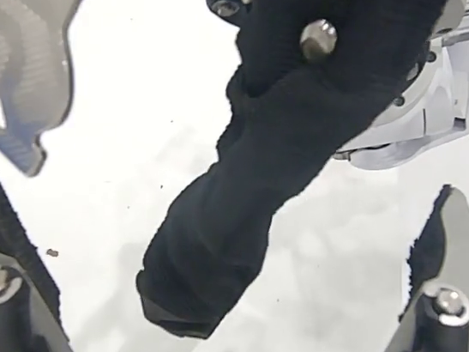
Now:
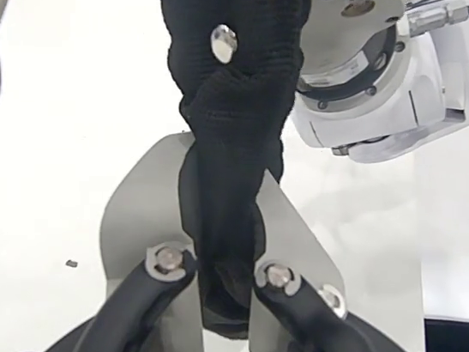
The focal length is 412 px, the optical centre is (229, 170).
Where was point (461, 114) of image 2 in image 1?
[463, 124]
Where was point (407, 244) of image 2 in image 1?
[390, 247]
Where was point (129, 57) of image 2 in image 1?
[118, 39]
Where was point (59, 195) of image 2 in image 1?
[39, 179]
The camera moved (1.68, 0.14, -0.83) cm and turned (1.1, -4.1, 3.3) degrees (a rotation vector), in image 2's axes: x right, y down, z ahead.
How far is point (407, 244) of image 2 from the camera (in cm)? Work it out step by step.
In image 1: (390, 247)
Lens distortion: small
Without the rotation = (390, 247) rotated by (-1.1, 4.1, -3.3) degrees = (430, 247)
Parallax in x = 430 - 407 = 23 px
Pixels from centre = 430 - 229 = 201 px
Depth = (focal length · move right - pixels from centre · move ahead) / parallax = (412 · 1.68 - 201 · (-0.83)) / 23 = (692.16 - (-166.83)) / 23 = 858.99 / 23 = 37.3 cm
